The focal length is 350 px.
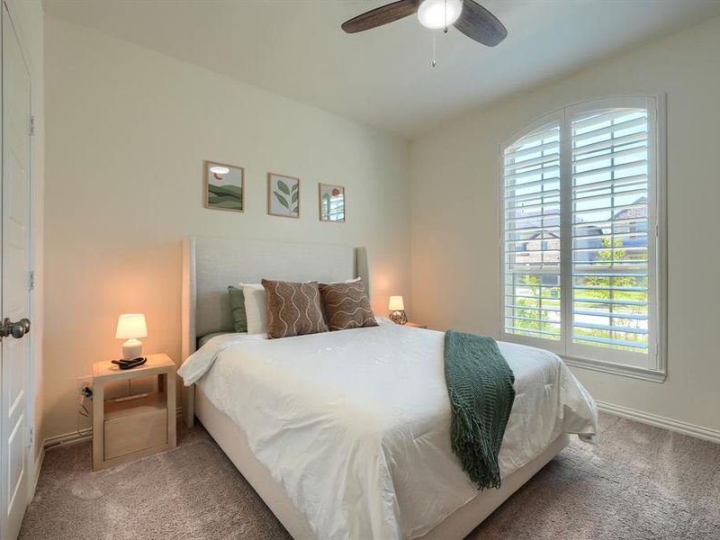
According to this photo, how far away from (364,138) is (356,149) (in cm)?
20

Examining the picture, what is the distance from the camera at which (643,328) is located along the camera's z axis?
2.55 m

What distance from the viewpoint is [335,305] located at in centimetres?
282

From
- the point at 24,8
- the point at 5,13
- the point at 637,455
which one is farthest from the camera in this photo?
the point at 637,455

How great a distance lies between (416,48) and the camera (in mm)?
2621

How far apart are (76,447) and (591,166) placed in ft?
14.1

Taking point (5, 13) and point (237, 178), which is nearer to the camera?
point (5, 13)

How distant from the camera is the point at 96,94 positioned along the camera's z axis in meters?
2.53

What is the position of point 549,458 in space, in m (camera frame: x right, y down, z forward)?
(1.07, 1.07, 1.94)

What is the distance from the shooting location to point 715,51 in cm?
228

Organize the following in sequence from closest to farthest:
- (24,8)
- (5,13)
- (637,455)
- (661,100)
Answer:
1. (5,13)
2. (24,8)
3. (637,455)
4. (661,100)

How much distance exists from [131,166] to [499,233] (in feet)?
10.6

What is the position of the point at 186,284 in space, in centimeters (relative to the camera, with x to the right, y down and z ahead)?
(-128, 11, 263)

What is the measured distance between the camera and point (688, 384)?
7.84ft

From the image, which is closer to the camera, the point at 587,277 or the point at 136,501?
the point at 136,501

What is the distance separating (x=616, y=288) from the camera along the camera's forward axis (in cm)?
264

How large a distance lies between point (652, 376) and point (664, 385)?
85 mm

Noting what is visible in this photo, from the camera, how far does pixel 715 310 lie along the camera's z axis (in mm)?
2287

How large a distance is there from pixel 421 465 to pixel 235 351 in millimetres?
1379

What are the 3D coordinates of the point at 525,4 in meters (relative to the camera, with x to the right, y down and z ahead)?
(1.04, -1.67, 2.16)

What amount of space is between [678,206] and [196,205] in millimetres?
3661

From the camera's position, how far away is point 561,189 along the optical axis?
9.80ft

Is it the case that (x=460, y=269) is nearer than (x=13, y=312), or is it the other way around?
(x=13, y=312)
